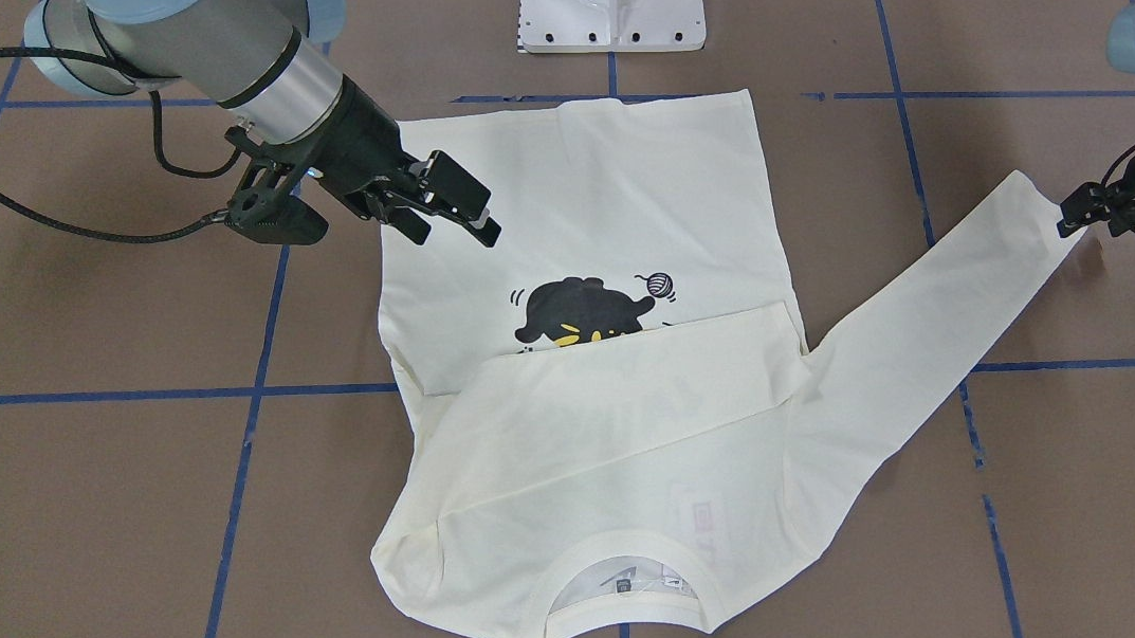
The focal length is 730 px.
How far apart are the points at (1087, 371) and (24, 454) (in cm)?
118.6
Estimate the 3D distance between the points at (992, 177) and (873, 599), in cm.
56.2
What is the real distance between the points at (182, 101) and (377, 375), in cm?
48.9
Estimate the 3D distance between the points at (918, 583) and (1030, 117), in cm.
65.2
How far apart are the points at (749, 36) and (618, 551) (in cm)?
72.8
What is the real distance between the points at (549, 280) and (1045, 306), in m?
0.61
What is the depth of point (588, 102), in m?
0.99
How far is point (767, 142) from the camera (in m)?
0.98
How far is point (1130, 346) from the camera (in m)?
0.88
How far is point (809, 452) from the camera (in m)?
0.80
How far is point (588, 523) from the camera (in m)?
0.77
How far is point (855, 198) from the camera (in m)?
0.96
